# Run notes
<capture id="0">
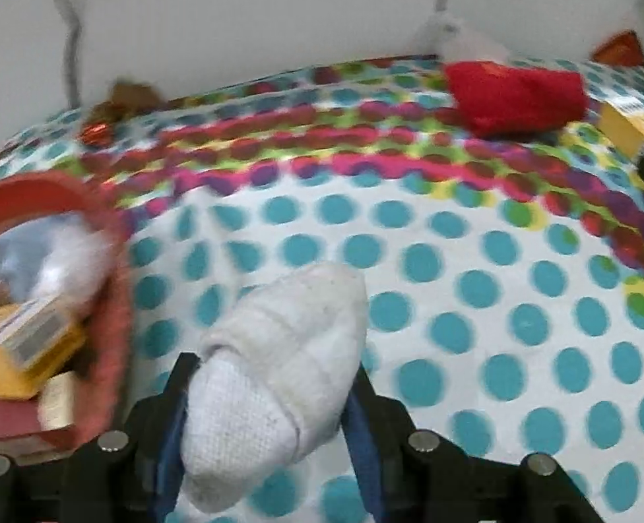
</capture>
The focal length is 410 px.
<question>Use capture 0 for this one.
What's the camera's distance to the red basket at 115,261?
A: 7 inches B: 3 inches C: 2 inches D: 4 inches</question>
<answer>A</answer>
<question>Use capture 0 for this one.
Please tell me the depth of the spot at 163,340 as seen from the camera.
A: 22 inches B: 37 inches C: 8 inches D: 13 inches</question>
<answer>C</answer>
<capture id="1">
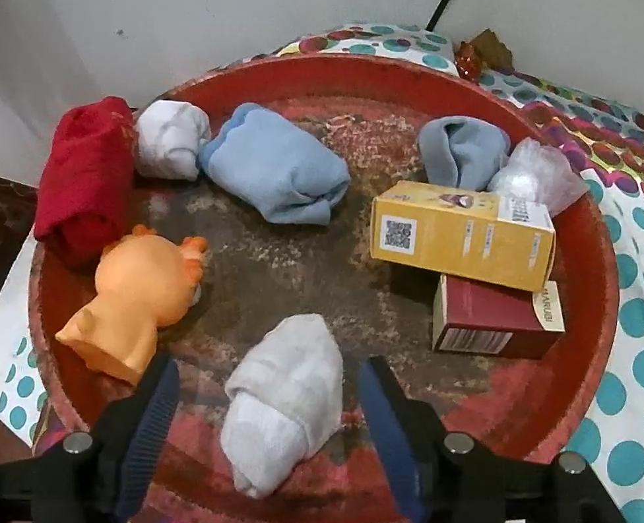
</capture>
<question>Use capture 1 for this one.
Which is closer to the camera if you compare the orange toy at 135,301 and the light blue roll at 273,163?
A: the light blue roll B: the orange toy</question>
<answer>B</answer>
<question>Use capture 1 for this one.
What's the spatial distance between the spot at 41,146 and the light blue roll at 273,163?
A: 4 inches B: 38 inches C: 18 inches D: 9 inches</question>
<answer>B</answer>
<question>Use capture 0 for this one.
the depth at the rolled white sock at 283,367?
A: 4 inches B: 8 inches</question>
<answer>A</answer>
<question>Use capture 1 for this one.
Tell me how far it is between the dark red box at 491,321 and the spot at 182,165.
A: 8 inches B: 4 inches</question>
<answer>A</answer>
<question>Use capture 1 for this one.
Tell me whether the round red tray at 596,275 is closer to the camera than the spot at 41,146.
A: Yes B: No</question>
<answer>A</answer>
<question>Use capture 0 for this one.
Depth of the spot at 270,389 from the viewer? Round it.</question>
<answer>4 inches</answer>
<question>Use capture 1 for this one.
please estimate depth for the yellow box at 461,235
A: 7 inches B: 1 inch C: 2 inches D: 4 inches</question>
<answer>A</answer>
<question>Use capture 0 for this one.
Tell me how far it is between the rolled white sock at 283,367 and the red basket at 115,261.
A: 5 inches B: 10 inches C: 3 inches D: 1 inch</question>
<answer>A</answer>
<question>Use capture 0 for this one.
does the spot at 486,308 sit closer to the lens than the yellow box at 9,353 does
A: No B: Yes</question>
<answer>A</answer>
